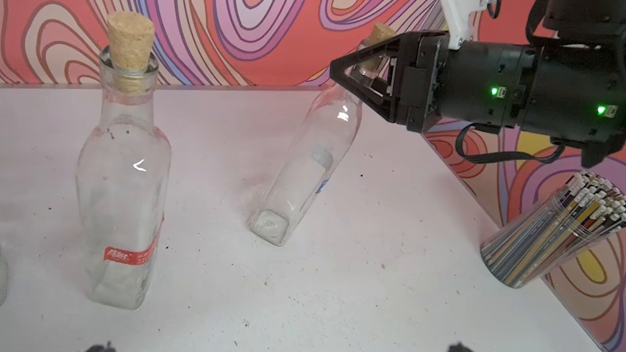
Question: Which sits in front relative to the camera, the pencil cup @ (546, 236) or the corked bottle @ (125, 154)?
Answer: The corked bottle sits closer.

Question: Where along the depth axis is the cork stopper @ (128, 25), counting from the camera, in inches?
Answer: It's 6.6 inches away.

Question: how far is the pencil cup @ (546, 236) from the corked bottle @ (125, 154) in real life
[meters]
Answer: approx 0.573 meters

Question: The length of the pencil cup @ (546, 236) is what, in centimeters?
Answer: Looks like 14.7 centimeters.

